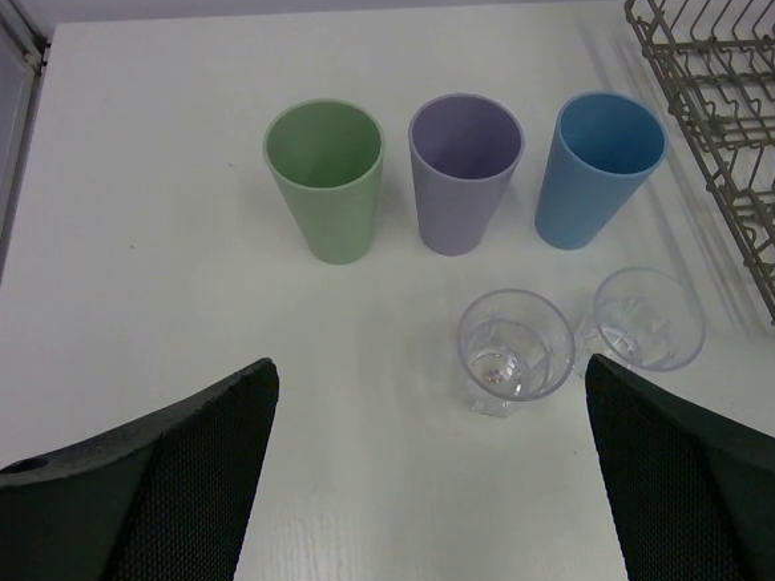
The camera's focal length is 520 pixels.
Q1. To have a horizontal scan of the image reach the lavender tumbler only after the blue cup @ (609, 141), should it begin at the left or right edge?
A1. right

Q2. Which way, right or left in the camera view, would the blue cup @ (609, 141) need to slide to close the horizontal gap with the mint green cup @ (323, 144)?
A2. left

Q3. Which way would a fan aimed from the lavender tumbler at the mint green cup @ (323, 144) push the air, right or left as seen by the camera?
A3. left

